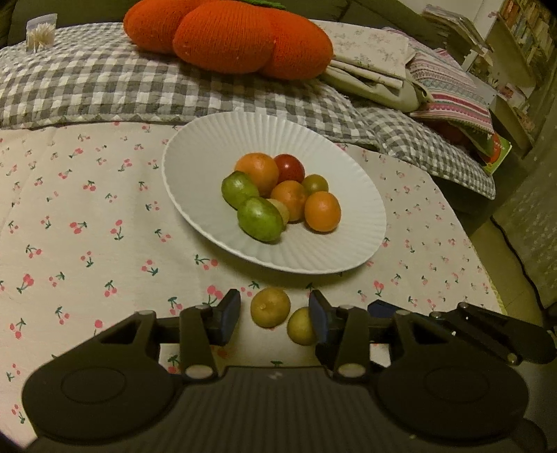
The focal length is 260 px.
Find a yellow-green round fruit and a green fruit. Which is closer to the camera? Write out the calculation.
Yellow-green round fruit: at (269, 308), depth ≈ 16.6 cm
Green fruit: at (236, 187), depth ≈ 20.5 cm
Comparison: 16.6 < 20.5
Closer to the camera: yellow-green round fruit
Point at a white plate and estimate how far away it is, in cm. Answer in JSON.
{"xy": [202, 154], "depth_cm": 22.7}
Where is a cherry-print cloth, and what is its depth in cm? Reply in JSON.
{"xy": [95, 243], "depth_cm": 16.5}
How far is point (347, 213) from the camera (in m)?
0.249
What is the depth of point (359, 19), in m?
0.630
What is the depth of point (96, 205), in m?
0.184
